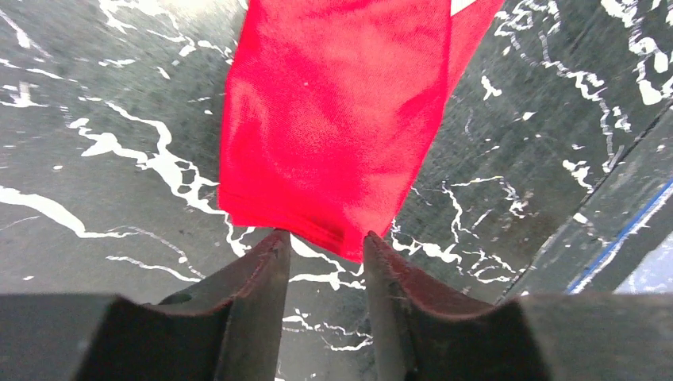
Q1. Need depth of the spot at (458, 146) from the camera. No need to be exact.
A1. roughly 19 centimeters

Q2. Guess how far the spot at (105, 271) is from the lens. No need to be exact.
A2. roughly 16 centimeters

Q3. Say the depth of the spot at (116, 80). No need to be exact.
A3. roughly 13 centimeters

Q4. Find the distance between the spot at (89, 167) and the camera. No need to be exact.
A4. roughly 14 centimeters

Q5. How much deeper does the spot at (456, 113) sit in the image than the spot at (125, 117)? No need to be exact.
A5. roughly 5 centimeters

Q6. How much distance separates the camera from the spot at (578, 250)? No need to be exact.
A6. roughly 27 centimeters

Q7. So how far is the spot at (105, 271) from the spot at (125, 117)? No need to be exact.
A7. roughly 8 centimeters

